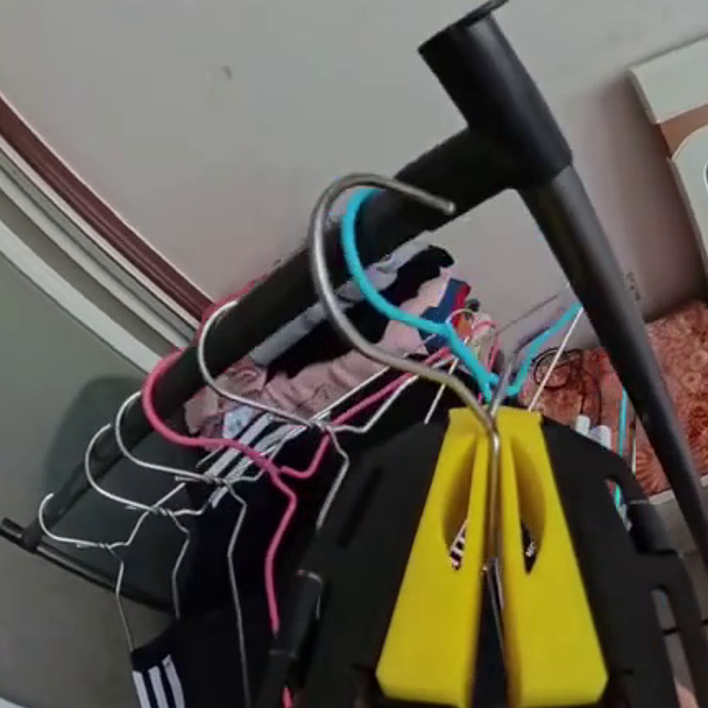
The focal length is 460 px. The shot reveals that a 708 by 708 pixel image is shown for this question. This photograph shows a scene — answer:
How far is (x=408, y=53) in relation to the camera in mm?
701

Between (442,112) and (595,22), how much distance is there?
0.995 ft

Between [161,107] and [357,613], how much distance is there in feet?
3.323

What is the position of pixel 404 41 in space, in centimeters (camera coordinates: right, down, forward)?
(5.1, -52.3, 68.9)

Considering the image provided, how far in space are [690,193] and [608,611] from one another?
841 mm

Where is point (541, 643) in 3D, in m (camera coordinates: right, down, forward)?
(0.025, 0.042, 0.054)

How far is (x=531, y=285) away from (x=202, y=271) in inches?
29.77

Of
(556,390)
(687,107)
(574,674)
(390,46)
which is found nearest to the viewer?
(574,674)

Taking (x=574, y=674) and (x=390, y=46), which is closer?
(x=574, y=674)

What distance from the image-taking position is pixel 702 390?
65.5 cm

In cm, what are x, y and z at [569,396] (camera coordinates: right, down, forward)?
(44.0, 8.3, 87.3)

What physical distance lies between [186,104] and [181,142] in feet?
0.262

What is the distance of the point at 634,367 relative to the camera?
184 mm

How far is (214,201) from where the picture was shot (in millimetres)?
970

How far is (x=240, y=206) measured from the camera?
966 millimetres

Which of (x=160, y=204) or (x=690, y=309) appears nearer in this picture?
(x=690, y=309)

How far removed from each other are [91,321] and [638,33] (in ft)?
3.909

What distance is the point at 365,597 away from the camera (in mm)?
68

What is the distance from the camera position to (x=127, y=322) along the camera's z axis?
104.7 cm

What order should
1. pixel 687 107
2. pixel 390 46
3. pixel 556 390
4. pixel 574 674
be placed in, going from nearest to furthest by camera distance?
1. pixel 574 674
2. pixel 687 107
3. pixel 390 46
4. pixel 556 390

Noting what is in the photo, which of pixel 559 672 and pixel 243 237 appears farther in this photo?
pixel 243 237

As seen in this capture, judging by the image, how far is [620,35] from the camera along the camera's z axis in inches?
22.70

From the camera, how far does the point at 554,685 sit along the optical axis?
4.8cm
